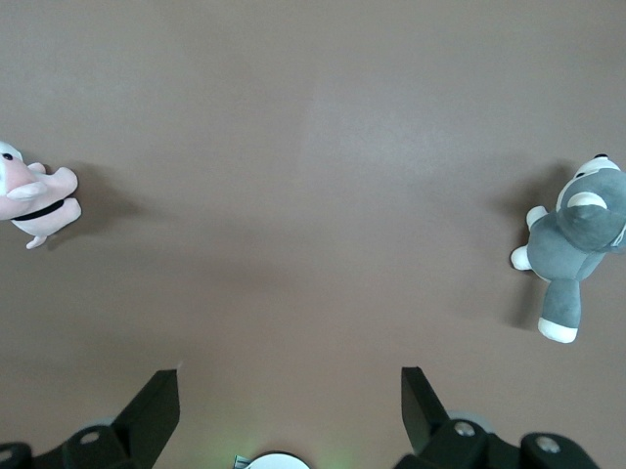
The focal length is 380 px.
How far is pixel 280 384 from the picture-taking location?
2.265ft

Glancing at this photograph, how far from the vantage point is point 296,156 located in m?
0.624

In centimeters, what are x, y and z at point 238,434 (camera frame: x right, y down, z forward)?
(-14.5, 37.4, 70.8)

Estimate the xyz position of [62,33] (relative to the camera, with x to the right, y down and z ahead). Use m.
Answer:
(-0.403, -0.323, 0.597)

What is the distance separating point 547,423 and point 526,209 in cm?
40.4

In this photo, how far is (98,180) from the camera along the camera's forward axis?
63.5 centimetres

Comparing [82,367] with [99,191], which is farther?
[82,367]

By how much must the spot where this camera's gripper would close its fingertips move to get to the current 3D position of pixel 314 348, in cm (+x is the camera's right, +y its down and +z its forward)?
(0.9, 14.2, 51.4)

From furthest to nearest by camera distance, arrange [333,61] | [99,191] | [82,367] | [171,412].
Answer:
[82,367], [99,191], [333,61], [171,412]

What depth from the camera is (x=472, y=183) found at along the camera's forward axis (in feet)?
2.056

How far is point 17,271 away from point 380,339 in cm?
65.4

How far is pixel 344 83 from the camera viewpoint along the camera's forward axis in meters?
0.605

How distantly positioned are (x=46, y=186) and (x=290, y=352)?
1.527ft

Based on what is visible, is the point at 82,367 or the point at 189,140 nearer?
the point at 189,140

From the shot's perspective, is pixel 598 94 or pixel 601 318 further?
pixel 601 318

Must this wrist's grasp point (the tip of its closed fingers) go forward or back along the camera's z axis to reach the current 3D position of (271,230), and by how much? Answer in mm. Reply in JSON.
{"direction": "forward", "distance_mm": 481}

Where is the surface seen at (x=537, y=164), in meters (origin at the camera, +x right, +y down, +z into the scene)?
(0.366, -0.118, 0.619)

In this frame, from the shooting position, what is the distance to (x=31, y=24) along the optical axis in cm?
59.6

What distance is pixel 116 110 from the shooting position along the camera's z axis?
0.616m

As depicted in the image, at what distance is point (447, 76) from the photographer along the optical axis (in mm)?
600

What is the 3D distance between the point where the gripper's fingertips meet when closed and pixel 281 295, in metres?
0.504

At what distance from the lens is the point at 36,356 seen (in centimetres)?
68.8

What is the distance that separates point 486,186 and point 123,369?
0.720m

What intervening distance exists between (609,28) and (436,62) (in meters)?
0.268

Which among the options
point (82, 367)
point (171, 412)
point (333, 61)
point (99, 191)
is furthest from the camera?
point (82, 367)

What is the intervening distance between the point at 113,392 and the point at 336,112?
645 mm

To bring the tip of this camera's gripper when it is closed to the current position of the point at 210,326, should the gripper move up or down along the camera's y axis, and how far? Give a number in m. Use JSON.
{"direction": "down", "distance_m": 0.103}
